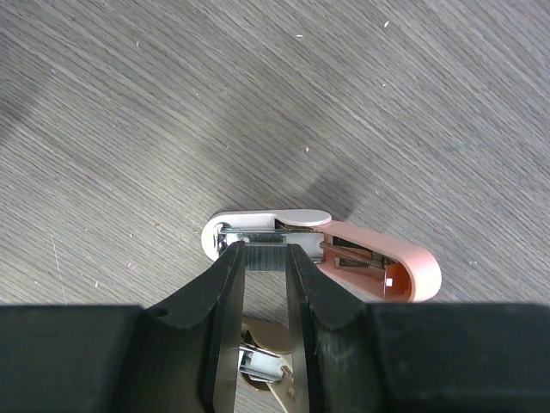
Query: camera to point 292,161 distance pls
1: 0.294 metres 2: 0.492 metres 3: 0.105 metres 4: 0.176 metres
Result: 4: 0.176 metres
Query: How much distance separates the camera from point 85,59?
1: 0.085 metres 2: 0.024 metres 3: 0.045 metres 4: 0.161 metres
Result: 4: 0.161 metres
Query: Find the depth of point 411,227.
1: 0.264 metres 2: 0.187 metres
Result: 2: 0.187 metres
